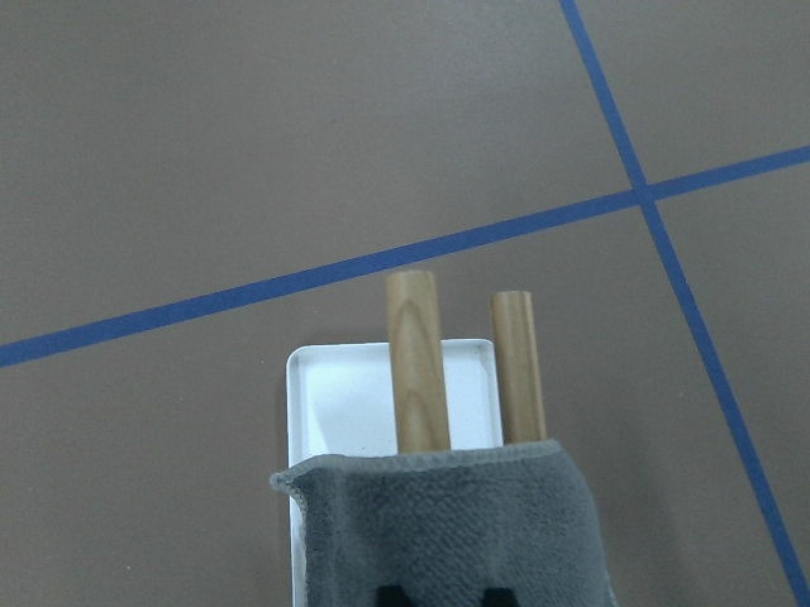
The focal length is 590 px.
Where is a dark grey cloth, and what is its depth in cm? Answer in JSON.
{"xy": [451, 525], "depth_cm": 12.5}
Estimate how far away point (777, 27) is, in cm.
38.7
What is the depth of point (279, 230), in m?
0.295
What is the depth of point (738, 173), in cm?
35.5
